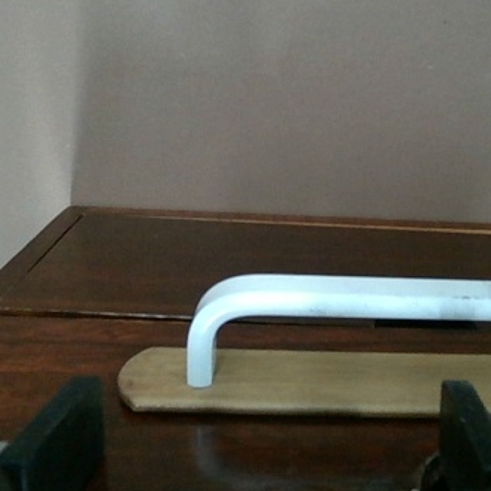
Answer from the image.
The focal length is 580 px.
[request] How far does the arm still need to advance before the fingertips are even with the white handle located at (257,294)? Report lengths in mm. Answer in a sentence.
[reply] The remaining forward travel before the fingers are even with the white handle located at (257,294) is 7 millimetres.
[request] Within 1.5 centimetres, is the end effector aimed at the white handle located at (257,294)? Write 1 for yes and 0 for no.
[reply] 0
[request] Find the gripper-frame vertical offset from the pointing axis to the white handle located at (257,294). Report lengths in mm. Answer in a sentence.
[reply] The up/down offset of the white handle located at (257,294) from the tool axis, in the gripper's own frame, is 32 millimetres up.
